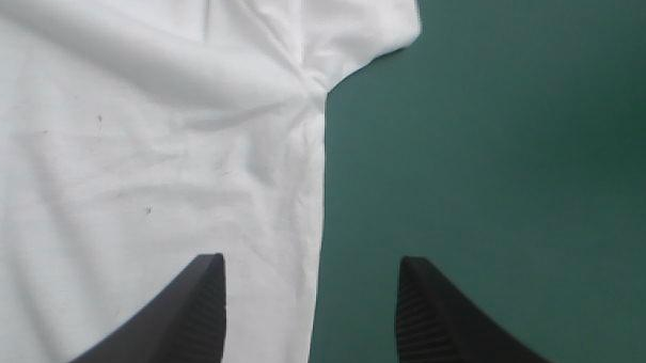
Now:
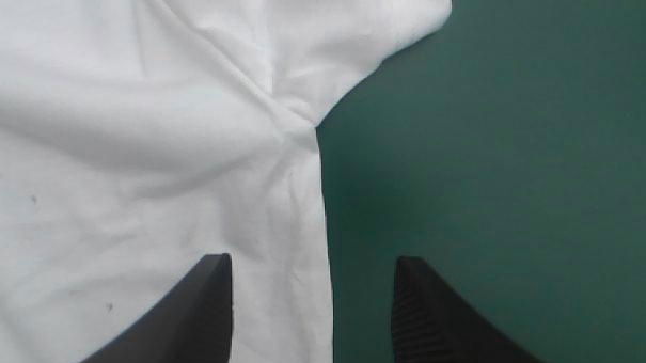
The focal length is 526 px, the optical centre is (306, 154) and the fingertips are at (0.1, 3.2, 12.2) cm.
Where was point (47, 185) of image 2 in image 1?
[113, 108]
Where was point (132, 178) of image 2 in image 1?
[183, 113]
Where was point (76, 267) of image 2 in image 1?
[126, 175]
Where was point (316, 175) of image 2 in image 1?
[321, 128]
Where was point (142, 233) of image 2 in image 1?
[185, 155]
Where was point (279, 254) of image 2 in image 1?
[289, 182]
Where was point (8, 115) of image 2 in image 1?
[92, 51]
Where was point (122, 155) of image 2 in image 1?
[179, 94]
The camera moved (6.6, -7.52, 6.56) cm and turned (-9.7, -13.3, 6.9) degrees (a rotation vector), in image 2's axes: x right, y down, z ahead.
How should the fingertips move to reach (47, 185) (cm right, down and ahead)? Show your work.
In image 1: (113, 108)
Lens distortion: small
Without the rotation = (113, 108) rotated by (9.7, 13.3, -6.9) degrees = (231, 37)
Shift in x = 231 - 47 = 184 px
Pixels from centre = 231 - 306 = -75 px
Depth = (focal length * move right - pixels from centre * move ahead) / shift = (526 * 6.6 - (-75) * 6.56) / 184 = (3471.6 - (-492)) / 184 = 3963.6 / 184 = 21.5 cm
Right of the camera = (x - centre x) * depth / focal length = (47 - 306) * 21.5 / 526 = -10.6 cm
Down from the camera = (y - centre y) * depth / focal length = (185 - 154) * 21.5 / 526 = 1.3 cm
From the fingertips = (right, down, depth) - fingertips = (-10.6, 1.3, 21.5) - (0.1, 3.2, 12.2) = (-10.7, -1.9, 9.3) cm
Between the fingers? no
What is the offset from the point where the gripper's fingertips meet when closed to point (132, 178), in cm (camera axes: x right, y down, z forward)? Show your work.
In image 1: (183, 113)
Lens distortion: small
Without the rotation = (183, 113) rotated by (9.7, 13.3, -6.9) degrees = (296, 32)
Shift in x = 296 - 132 = 164 px
Pixels from centre = 296 - 306 = -10 px
Depth = (focal length * move right - pixels from centre * move ahead) / shift = (526 * 6.6 - (-10) * 6.56) / 164 = (3471.6 - (-65.6)) / 164 = 3537.2 / 164 = 21.6 cm
Right of the camera = (x - centre x) * depth / focal length = (132 - 306) * 21.6 / 526 = -7.1 cm
Down from the camera = (y - centre y) * depth / focal length = (178 - 154) * 21.6 / 526 = 1.0 cm
From the fingertips = (right, down, depth) - fingertips = (-7.1, 1.0, 21.6) - (0.1, 3.2, 12.2) = (-7.2, -2.2, 9.4) cm
Between the fingers? no
